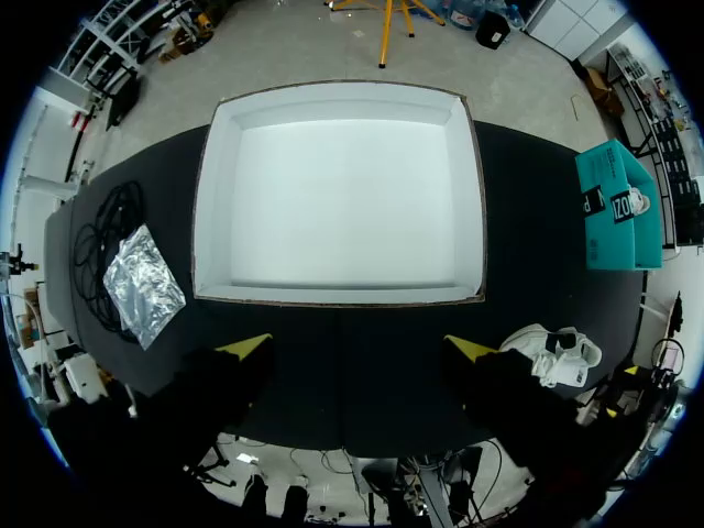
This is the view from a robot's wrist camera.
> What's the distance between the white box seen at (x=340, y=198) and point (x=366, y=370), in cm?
28.2
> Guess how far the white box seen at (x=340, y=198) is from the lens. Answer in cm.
34.9
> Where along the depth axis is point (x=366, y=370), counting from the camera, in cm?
35.7
